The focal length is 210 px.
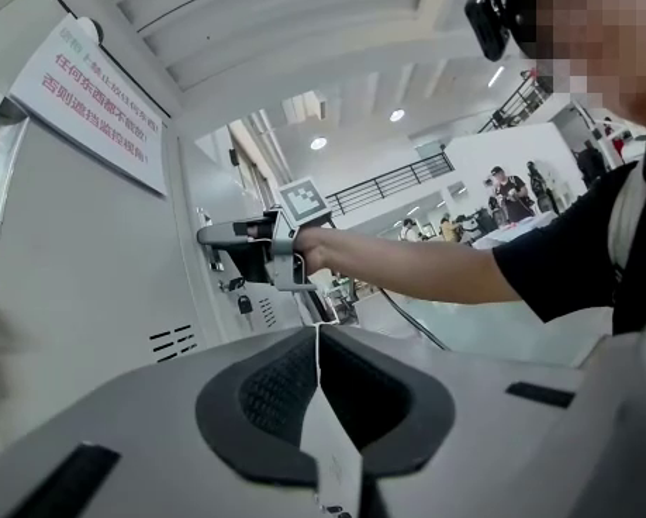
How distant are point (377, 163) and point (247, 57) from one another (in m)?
6.226

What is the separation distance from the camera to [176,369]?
0.067m

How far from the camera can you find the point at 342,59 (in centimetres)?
95.4

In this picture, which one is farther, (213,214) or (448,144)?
(448,144)

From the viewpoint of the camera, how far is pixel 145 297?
166 mm

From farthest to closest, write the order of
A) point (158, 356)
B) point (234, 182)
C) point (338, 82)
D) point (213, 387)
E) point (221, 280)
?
point (338, 82)
point (234, 182)
point (221, 280)
point (158, 356)
point (213, 387)

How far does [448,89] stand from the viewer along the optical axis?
14.832 ft

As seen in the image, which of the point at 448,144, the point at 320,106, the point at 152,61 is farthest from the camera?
the point at 448,144

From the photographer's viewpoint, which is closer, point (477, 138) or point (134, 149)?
point (134, 149)

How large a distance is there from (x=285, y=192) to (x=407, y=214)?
24.633ft

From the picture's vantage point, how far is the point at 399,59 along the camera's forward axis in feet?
3.355

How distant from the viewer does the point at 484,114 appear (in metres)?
5.312

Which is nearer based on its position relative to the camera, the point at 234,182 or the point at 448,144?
the point at 234,182

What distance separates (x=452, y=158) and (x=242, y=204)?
27.219 ft

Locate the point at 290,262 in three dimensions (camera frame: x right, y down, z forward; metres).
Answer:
(-0.044, 0.005, 0.286)

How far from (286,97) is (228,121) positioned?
1.373 ft

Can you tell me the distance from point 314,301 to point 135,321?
2.248 metres

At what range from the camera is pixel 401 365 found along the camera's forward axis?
0.074 m

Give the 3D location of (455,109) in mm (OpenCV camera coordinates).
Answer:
(4529, -4862, 5358)

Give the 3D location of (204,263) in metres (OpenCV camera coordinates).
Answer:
(-0.174, 0.011, 0.290)

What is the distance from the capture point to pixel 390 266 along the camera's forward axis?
29.1 centimetres

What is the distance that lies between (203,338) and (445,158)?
875.1 centimetres

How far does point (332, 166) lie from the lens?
6368 mm
